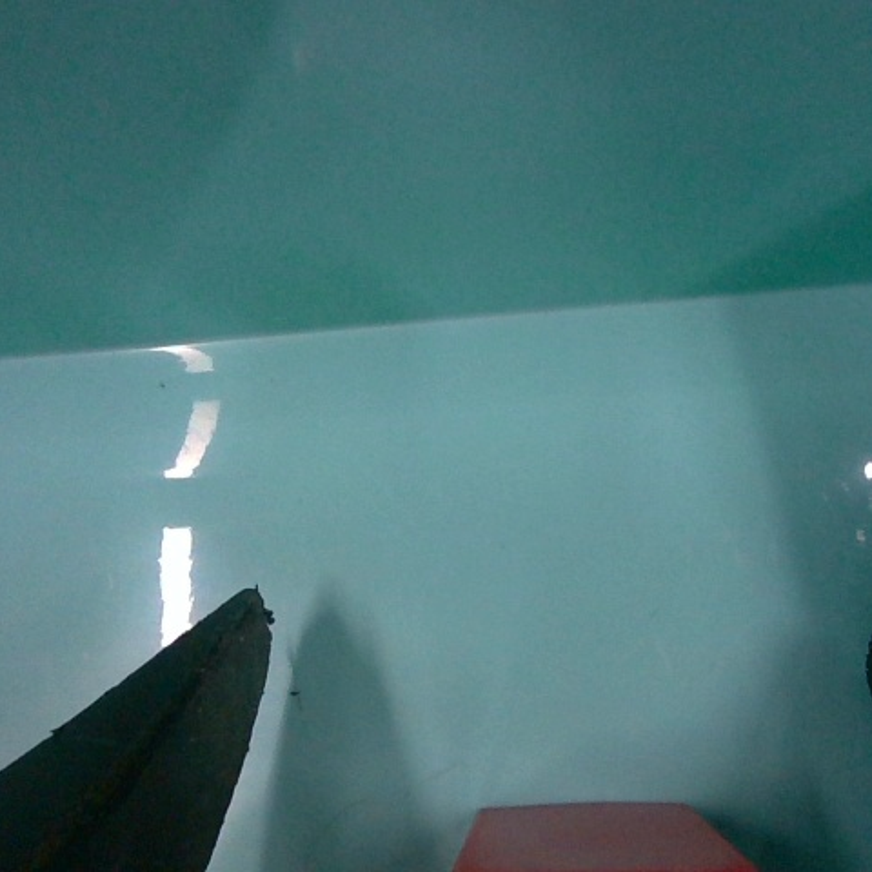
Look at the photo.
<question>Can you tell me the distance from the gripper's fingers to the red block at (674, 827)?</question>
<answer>30mm</answer>
